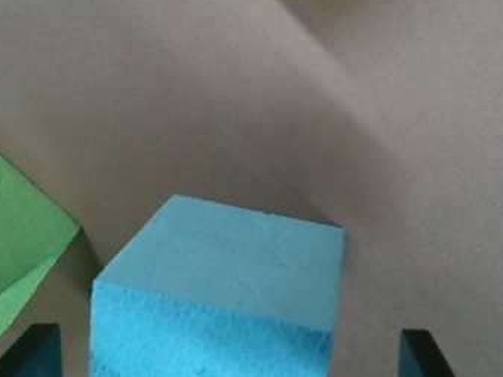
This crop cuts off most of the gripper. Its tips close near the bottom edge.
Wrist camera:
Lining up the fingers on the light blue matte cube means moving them 0.002 m left and 0.026 m up.
